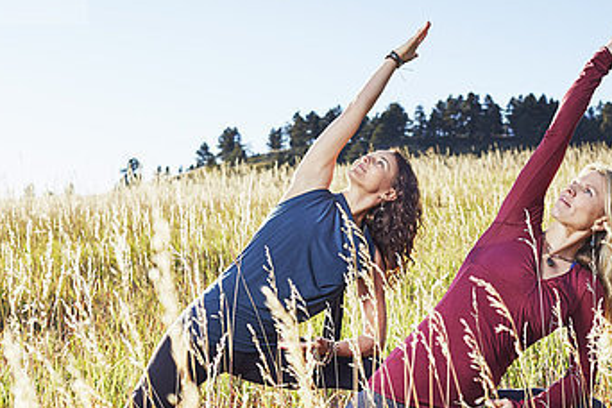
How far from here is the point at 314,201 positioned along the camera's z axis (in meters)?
2.89

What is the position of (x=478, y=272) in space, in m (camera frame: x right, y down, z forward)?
(0.60, 0.24, 2.42)

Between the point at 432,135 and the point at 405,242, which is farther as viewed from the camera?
the point at 432,135

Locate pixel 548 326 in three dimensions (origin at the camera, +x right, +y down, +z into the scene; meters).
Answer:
(0.83, 0.42, 2.37)

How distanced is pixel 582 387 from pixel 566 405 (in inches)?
3.2

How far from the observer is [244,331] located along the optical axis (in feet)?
8.95

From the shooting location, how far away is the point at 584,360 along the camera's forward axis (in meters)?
2.55

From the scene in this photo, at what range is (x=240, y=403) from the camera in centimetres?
321

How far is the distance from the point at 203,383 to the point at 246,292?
48cm

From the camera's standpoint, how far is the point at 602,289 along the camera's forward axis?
2456 mm

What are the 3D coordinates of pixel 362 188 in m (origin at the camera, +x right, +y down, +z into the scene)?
(0.24, -0.06, 2.99)

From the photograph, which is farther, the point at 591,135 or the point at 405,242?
the point at 591,135

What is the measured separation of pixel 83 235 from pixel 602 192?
5971mm

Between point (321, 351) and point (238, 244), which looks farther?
point (238, 244)

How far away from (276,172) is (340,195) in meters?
8.42

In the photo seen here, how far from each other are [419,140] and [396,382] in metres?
59.5

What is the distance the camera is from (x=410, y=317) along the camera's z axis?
4.01 metres

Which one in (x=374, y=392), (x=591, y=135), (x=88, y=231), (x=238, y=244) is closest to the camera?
(x=374, y=392)

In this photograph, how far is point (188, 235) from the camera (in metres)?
7.09

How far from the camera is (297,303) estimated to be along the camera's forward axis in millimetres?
2782

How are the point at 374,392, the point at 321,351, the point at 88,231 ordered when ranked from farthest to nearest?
1. the point at 88,231
2. the point at 321,351
3. the point at 374,392

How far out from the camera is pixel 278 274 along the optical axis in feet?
9.12

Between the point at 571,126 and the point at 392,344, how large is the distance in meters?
1.49
